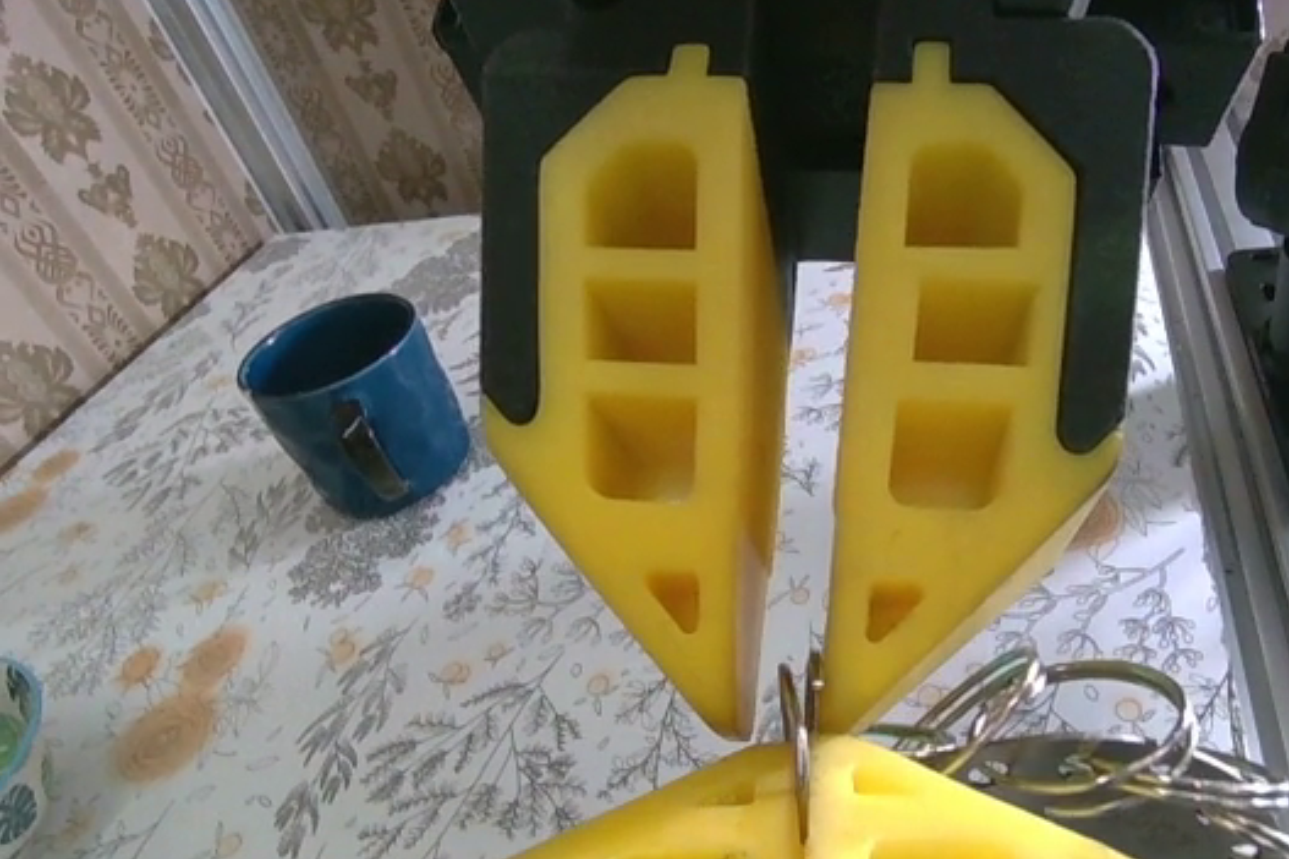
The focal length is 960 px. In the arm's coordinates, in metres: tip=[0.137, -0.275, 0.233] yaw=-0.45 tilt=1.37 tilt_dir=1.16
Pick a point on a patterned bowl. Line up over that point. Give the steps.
Patterned bowl: at (23, 720)
Going straight down, the gripper lands at: (806, 788)
Gap right in the picture ≈ -0.353 m
Gap up in the picture ≈ 0.179 m
Picture right, in the arm's axes = (cos(yaw), sin(yaw)) = (cos(-0.45), sin(-0.45)) = (0.900, -0.435)
Picture up, in the arm's axes = (-sin(yaw), cos(yaw)) = (0.435, 0.900)
Move = gap right * picture right + gap up * picture up = -0.353 * (0.900, -0.435) + 0.179 * (0.435, 0.900) = (-0.240, 0.315) m
Target = tip + move = (0.137, -0.275) + (-0.240, 0.315) = (-0.103, 0.040) m
Distance to move = sqrt((-0.240)^2 + 0.315^2) = 0.396 m
Lined up before the move (within 0.02 m)? 0.396 >= 0.02, so no
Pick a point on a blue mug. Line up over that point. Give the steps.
Blue mug: at (348, 383)
Going straight down, the gripper lands at: (806, 788)
Gap right in the picture ≈ -0.233 m
Gap up in the picture ≈ 0.308 m
Picture right, in the arm's axes = (cos(yaw), sin(yaw)) = (cos(-0.45), sin(-0.45)) = (0.900, -0.435)
Picture up, in the arm's axes = (-sin(yaw), cos(yaw)) = (0.435, 0.900)
Move = gap right * picture right + gap up * picture up = -0.233 * (0.900, -0.435) + 0.308 * (0.435, 0.900) = (-0.076, 0.379) m
Target = tip + move = (0.137, -0.275) + (-0.076, 0.379) = (0.061, 0.104) m
Distance to move = sqrt((-0.076)^2 + 0.379^2) = 0.387 m
Lined up before the move (within 0.02 m)? 0.387 >= 0.02, so no
